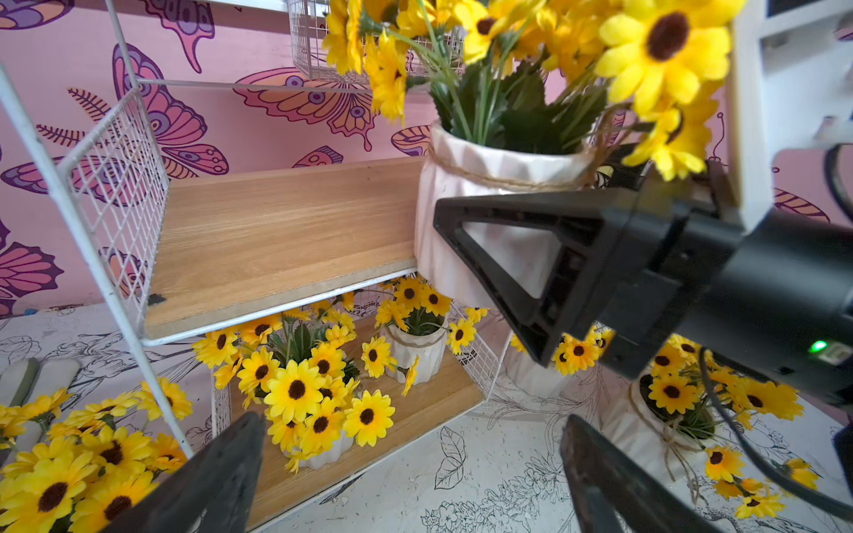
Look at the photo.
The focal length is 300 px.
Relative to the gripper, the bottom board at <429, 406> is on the right.
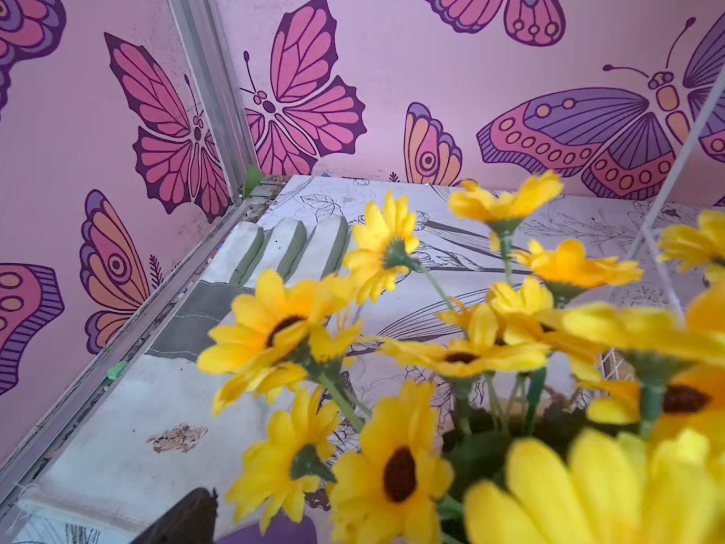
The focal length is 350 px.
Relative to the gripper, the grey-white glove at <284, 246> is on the left.
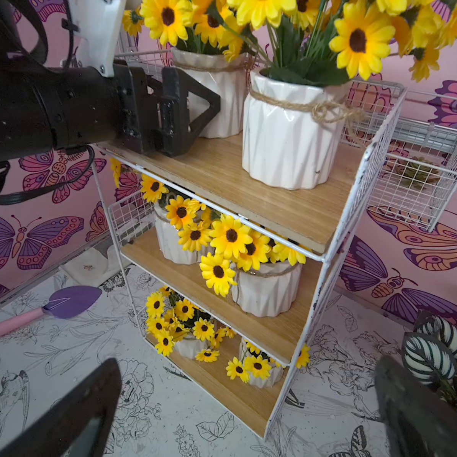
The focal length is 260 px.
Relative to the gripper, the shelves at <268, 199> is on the right.
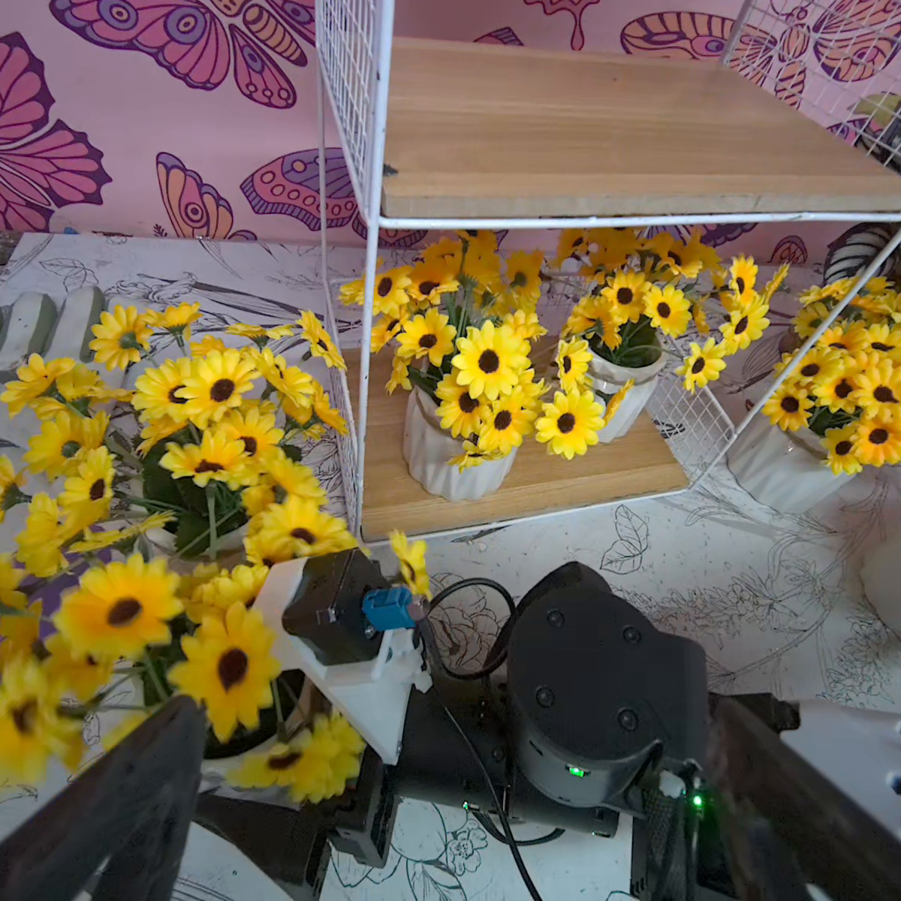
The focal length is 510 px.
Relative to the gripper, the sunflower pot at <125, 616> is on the left.
